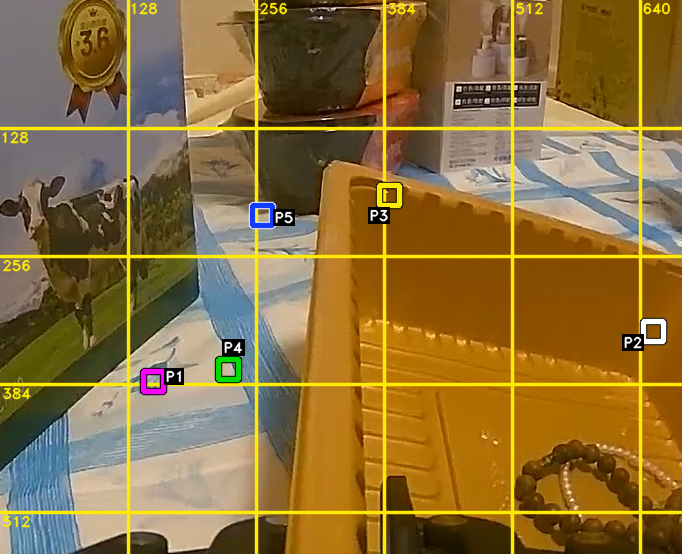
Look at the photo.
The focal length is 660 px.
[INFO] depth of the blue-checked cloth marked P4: 0.33 meters
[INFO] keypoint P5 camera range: 0.54 meters
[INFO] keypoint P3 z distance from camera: 0.30 meters
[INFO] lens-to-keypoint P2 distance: 0.33 meters
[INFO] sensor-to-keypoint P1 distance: 0.32 meters
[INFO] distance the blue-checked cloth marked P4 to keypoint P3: 0.12 meters
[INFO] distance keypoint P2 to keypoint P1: 0.26 meters
